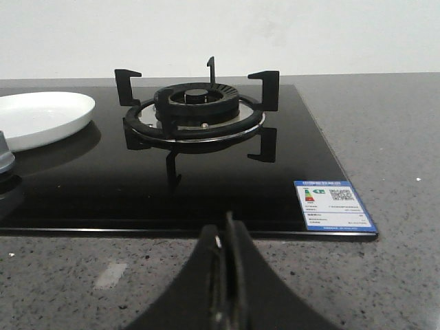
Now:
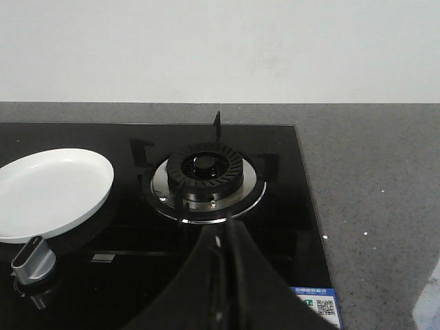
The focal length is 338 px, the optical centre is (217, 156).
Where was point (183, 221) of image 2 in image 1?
[171, 140]
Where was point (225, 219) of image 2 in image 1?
[219, 138]
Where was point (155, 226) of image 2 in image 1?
[138, 145]
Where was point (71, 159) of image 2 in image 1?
[52, 104]
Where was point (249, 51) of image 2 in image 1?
[245, 17]
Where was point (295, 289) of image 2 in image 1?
[303, 182]
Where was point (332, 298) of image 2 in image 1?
[348, 187]
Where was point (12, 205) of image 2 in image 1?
out of view
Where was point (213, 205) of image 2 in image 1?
[205, 127]
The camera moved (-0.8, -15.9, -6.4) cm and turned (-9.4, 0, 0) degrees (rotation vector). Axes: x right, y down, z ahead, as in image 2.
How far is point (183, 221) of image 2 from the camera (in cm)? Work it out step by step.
Same point in image 1: (171, 140)
Lens distortion: small
Without the rotation = (171, 140) rotated by (9.4, 0, 0) degrees = (170, 83)
Parallax in y = 83 − 221 = -138 px
Pixels from centre = 83 − 156 = -73 px
Depth = (focal length × move down − pixels from centre × move ahead) / parallax = (338 × (-15.9) − (-73) × (-6.4)) / (-138) = (-5374.2 − 467.2) / (-138) = -5841.4 / (-138) = 42.3 cm
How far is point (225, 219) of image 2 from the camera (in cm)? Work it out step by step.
Same point in image 1: (219, 138)
Lens distortion: small
Without the rotation = (219, 138) rotated by (9.4, 0, 0) degrees = (219, 81)
Parallax in y = 81 − 219 = -138 px
Pixels from centre = 81 − 156 = -75 px
Depth = (focal length × move down − pixels from centre × move ahead) / parallax = (338 × (-15.9) − (-75) × (-6.4)) / (-138) = (-5374.2 − 480) / (-138) = -5854.2 / (-138) = 42.4 cm
